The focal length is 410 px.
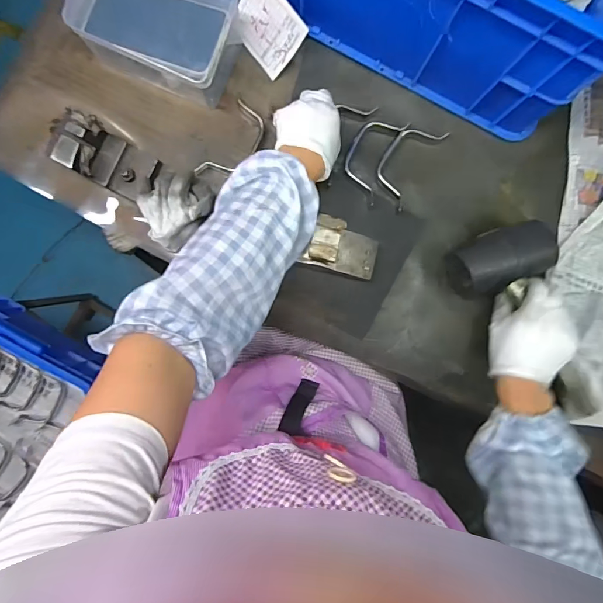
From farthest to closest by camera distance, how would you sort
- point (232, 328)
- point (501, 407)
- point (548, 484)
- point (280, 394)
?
point (280, 394) > point (501, 407) > point (548, 484) > point (232, 328)

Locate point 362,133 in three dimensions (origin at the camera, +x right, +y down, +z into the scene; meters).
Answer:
(0.080, -0.220, 0.539)

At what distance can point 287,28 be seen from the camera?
513 millimetres

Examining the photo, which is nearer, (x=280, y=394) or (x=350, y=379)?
(x=280, y=394)

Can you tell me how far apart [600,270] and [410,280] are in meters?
0.258

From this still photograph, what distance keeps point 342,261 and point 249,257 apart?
0.477 ft

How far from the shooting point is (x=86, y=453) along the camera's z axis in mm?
253

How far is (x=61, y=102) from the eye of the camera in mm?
539

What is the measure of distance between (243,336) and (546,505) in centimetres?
34.8

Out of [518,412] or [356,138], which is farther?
[356,138]

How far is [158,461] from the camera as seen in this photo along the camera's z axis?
281mm

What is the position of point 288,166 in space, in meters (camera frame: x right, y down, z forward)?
(-0.013, -0.135, 0.410)

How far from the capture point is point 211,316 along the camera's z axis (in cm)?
36.8

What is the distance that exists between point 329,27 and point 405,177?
21.7 centimetres

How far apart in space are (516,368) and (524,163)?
0.291 metres

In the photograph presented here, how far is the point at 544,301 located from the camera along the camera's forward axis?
1.533ft

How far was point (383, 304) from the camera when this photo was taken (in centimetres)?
55.8

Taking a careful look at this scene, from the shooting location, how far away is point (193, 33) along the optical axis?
46.7 centimetres

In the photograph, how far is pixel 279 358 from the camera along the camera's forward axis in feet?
1.831

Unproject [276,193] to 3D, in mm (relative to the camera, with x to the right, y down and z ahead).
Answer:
(-26, -110, 418)

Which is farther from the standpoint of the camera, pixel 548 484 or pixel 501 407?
pixel 501 407

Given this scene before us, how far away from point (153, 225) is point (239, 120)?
18.7 cm

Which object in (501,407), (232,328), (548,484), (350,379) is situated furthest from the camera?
(350,379)
